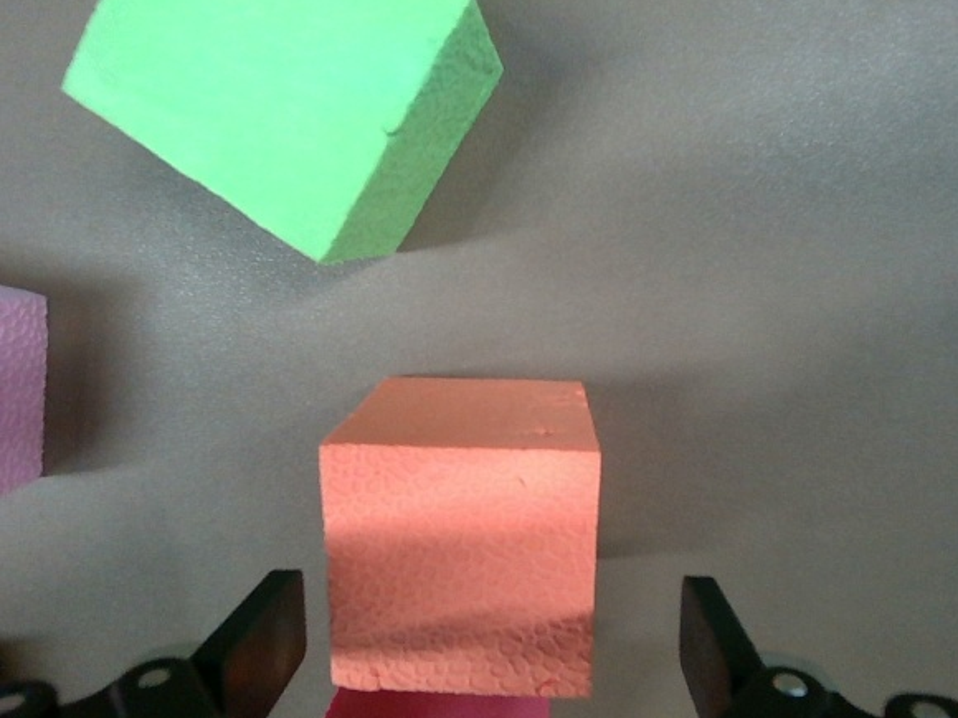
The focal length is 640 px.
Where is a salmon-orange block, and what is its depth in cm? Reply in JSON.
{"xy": [463, 533], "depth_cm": 13.7}
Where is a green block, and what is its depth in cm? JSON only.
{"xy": [291, 96], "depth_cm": 12.2}
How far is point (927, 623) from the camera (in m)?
0.205
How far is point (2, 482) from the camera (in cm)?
18.9
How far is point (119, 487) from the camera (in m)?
0.205
